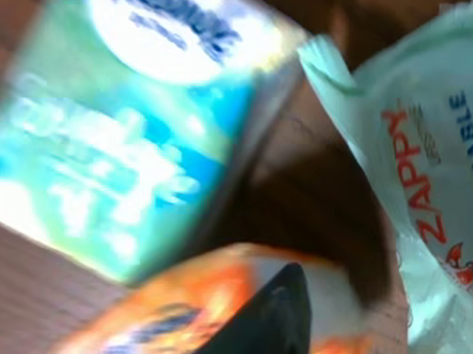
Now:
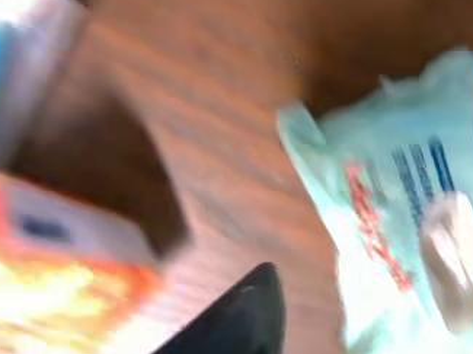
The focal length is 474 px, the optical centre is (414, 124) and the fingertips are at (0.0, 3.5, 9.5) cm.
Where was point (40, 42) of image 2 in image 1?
[279, 92]
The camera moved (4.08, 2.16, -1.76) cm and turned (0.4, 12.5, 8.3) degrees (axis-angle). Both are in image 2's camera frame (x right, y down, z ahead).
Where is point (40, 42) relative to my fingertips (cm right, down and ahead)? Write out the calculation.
In image 1: (279, 92)
Lens distortion: small
With the camera's turn undone = (279, 92) rotated by (-0.4, -12.5, -8.3) degrees = (155, 122)
Shift in x = 155 - 40 = 115 px
Pixels from centre = 155 - 414 = -259 px
Depth = (focal length * move right - pixels from centre * move ahead) / shift = (474 * 4.08 - (-259) * (-1.76)) / 115 = (1933.92 - 455.84) / 115 = 1478.08 / 115 = 12.9 cm
Right of the camera ~ -10.4 cm
Down from the camera ~ -2.2 cm
Offset = (right, down, depth) - fingertips = (-10.4, -2.2, 12.9) - (0.0, 3.5, 9.5) = (-10.4, -5.7, 3.4) cm
Is that point where the fingertips would close? no
